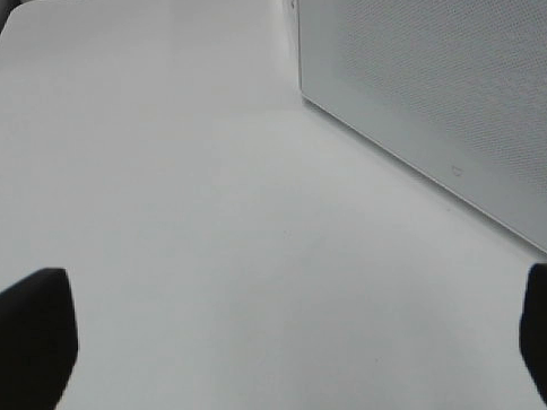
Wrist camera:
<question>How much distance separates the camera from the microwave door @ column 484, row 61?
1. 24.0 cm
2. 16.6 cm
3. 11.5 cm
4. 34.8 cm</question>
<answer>4.</answer>
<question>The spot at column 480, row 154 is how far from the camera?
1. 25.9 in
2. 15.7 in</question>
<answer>2.</answer>
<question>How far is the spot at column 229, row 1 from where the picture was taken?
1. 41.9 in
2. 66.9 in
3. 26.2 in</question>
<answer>3.</answer>
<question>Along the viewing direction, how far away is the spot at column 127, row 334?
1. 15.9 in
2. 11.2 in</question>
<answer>1.</answer>
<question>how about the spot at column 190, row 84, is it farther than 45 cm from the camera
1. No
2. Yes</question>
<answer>2.</answer>
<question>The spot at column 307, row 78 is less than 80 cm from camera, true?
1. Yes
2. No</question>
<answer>1.</answer>
